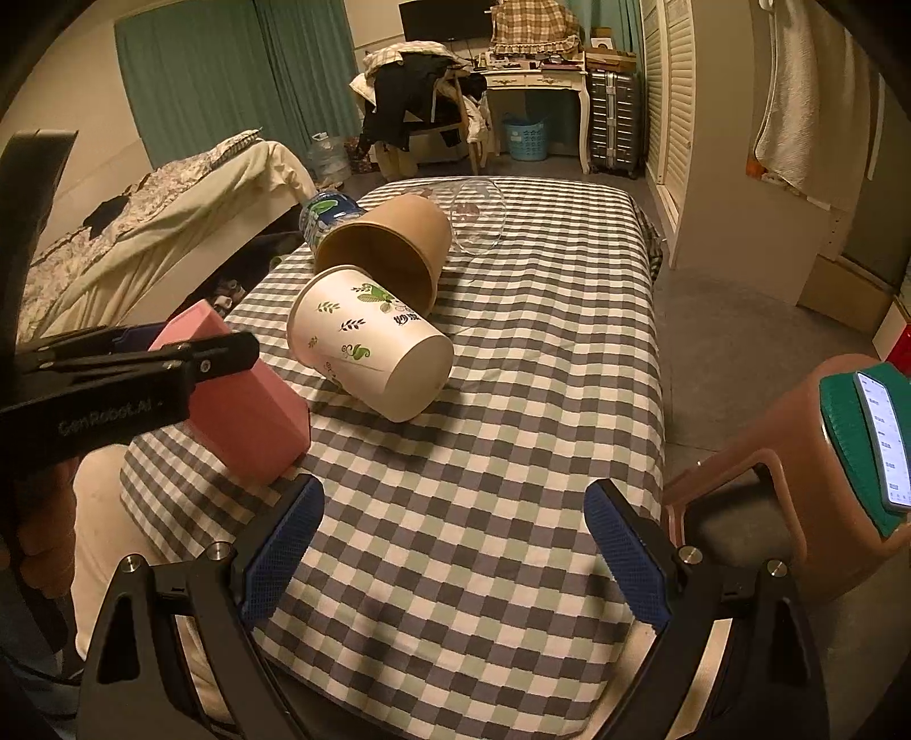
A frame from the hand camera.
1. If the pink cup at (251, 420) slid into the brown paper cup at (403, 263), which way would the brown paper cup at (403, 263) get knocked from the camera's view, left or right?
right
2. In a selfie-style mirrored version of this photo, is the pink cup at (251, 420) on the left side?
no
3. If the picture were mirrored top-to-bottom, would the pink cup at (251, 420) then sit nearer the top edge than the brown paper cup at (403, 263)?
yes
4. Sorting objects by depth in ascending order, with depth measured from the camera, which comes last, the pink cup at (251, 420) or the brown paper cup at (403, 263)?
the brown paper cup
